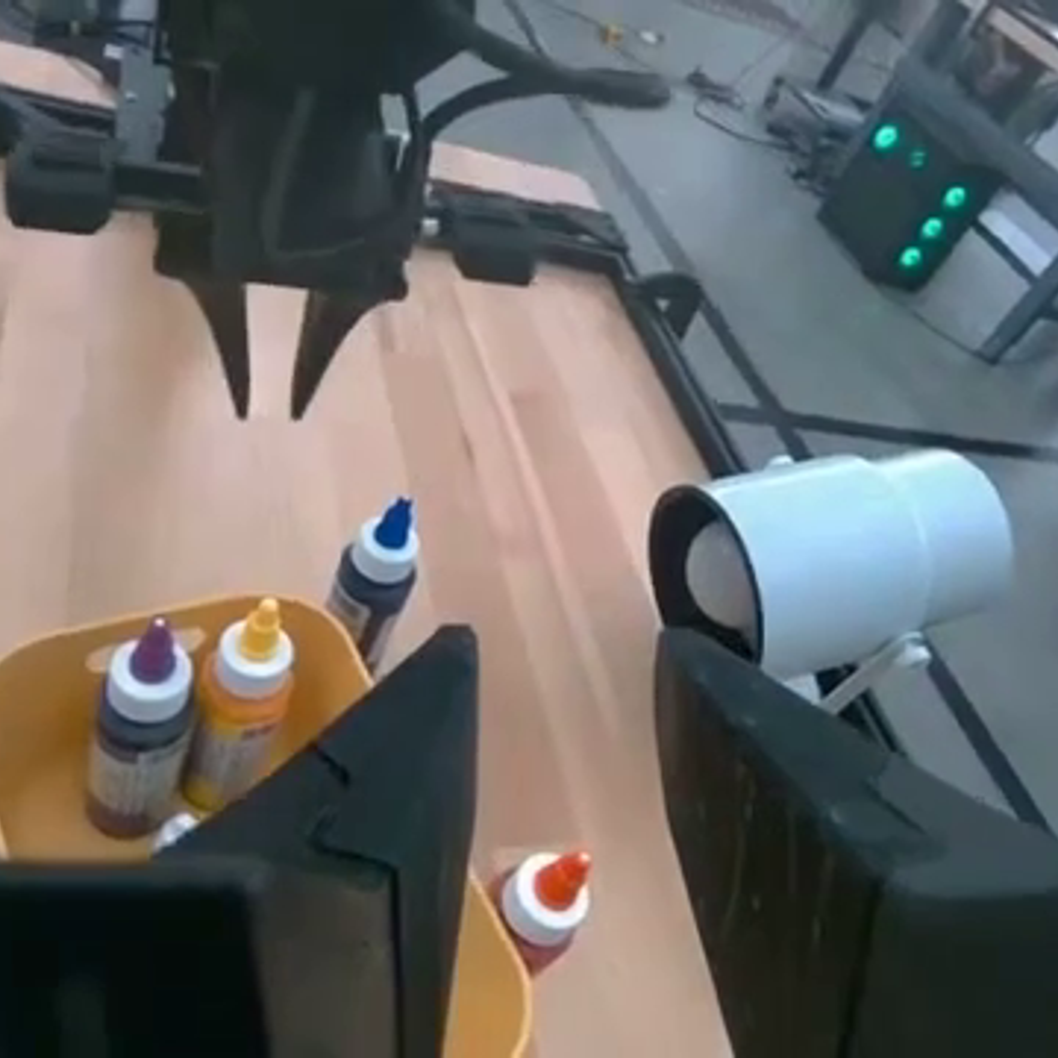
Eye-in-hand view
(1) I'd like to know the width of the red bottle. Use a full sentence.
Solution: The breadth of the red bottle is about 2.9 centimetres.
(2) Checking: how far is the yellow tray seen at [33, 695] from the red bottle seen at [536, 894]? Use a full sentence.
Solution: The straight-line distance between the yellow tray seen at [33, 695] and the red bottle seen at [536, 894] is 19.5 centimetres.
(3) Estimate the camera's range to the yellow tray. Use a full sentence.
Solution: The picture puts the yellow tray at a depth of 35.0 centimetres.
